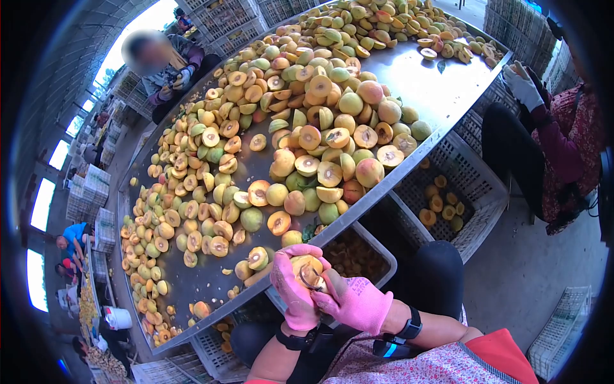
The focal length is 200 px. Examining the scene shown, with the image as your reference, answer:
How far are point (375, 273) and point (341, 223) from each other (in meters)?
0.369

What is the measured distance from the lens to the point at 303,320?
0.919 feet

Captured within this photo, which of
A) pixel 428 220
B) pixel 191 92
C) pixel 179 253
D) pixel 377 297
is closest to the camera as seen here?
pixel 377 297

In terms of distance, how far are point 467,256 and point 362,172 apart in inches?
16.21

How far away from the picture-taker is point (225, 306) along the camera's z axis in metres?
0.405

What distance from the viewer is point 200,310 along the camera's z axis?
0.451m

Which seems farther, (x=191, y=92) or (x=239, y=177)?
(x=191, y=92)

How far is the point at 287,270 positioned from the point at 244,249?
10.57 inches

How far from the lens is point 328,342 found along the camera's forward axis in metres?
0.308

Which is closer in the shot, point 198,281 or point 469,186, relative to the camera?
point 198,281

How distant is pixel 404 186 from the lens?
0.794 m

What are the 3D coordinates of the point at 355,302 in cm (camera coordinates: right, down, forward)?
(6.2, 15.5, 25.9)

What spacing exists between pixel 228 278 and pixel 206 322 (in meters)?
0.154

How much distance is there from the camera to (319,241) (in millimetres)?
388

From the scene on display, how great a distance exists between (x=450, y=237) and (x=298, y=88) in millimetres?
815

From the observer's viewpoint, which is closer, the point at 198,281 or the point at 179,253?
the point at 198,281

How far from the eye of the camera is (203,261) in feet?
1.733

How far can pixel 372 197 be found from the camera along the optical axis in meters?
0.386

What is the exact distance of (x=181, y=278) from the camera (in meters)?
0.526

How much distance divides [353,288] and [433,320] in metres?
0.178

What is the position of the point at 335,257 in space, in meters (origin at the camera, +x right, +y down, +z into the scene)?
(0.080, 0.226, 0.714)

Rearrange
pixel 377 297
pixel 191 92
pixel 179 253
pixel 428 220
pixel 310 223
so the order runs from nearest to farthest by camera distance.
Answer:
1. pixel 377 297
2. pixel 310 223
3. pixel 179 253
4. pixel 428 220
5. pixel 191 92

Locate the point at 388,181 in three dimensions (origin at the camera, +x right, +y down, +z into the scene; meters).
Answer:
(0.153, -0.033, 0.385)
